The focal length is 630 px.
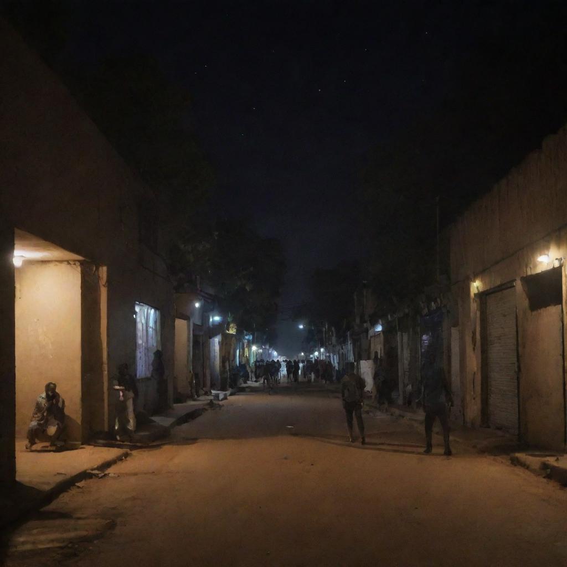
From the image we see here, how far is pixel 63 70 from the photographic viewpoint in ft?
67.2

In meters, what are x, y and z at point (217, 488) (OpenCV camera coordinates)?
(-0.94, 2.90, 8.91)

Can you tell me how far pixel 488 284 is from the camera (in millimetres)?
14914

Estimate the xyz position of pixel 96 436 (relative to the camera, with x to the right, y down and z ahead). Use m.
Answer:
(-3.94, 3.21, 13.23)

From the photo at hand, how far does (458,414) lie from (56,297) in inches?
436

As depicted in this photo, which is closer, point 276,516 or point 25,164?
point 276,516

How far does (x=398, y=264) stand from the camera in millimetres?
23328

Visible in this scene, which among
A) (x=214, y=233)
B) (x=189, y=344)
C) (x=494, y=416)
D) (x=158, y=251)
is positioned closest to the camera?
(x=494, y=416)

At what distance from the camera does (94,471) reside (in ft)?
34.0

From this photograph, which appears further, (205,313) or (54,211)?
(205,313)

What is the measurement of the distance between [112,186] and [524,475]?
10.4 metres

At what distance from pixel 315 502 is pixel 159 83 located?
18.0 meters

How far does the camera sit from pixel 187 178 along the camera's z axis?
2450 centimetres

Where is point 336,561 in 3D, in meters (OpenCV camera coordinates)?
(0.48, 2.48, 5.63)

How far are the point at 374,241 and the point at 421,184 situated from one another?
2976 millimetres

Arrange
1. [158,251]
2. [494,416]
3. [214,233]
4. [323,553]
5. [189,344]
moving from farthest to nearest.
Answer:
[214,233]
[189,344]
[158,251]
[494,416]
[323,553]

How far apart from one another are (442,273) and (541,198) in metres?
7.66

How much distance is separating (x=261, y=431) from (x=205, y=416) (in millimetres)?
6032

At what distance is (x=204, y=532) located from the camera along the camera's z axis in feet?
21.7

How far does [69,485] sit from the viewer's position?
927 cm

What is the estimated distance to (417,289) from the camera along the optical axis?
77.9 feet

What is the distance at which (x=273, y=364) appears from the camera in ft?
137

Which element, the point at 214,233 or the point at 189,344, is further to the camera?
the point at 214,233
